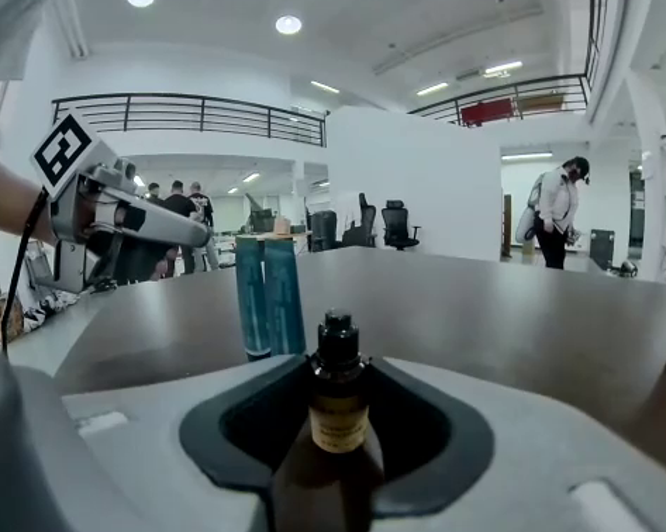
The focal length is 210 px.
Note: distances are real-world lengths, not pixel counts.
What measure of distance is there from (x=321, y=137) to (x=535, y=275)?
5832 millimetres

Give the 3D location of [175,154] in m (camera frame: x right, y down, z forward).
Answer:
(-2.926, -2.015, 3.116)

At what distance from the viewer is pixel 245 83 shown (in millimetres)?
3747

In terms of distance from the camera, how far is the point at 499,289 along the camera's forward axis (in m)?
0.302

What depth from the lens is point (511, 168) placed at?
3.714 meters

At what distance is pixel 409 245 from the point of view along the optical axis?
335.1 centimetres

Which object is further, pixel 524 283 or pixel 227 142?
pixel 227 142

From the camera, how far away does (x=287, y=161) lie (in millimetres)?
4582

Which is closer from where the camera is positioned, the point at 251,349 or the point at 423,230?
the point at 251,349

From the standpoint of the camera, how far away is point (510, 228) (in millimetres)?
3438

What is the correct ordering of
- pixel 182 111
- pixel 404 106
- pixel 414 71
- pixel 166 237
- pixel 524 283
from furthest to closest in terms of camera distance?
pixel 404 106
pixel 414 71
pixel 182 111
pixel 524 283
pixel 166 237

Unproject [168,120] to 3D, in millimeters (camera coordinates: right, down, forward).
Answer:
(-3123, -2673, 2909)

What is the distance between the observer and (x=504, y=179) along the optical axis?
12.776ft

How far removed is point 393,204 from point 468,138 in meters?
1.679

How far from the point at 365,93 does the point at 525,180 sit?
534.6cm

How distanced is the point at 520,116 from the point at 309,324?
5.537 m

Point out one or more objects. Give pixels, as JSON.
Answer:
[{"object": "brown bottle", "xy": [340, 431]}]

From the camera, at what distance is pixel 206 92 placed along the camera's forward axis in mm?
3291
